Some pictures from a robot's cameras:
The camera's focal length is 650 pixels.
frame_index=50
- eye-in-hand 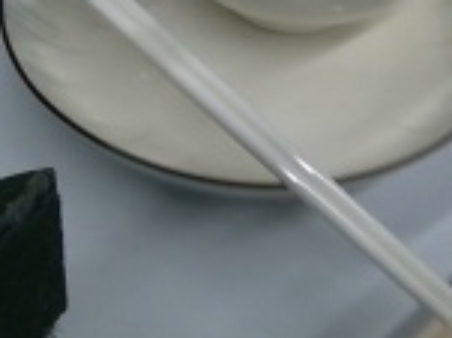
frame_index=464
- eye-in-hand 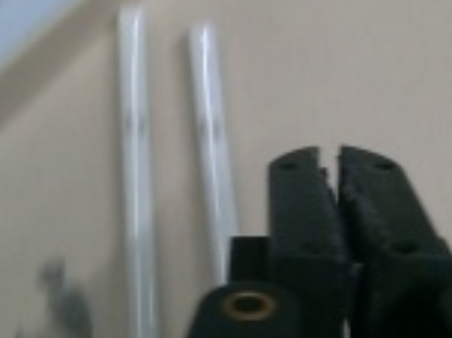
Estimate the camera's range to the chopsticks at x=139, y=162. About 15.9 centimetres
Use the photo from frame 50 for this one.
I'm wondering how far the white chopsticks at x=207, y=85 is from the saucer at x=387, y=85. About 7.6 centimetres
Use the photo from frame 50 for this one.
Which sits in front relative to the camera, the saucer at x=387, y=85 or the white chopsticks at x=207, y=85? The white chopsticks
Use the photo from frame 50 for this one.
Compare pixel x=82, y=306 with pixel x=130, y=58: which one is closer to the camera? Pixel x=82, y=306
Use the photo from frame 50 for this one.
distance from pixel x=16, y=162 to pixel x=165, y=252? About 6.2 centimetres
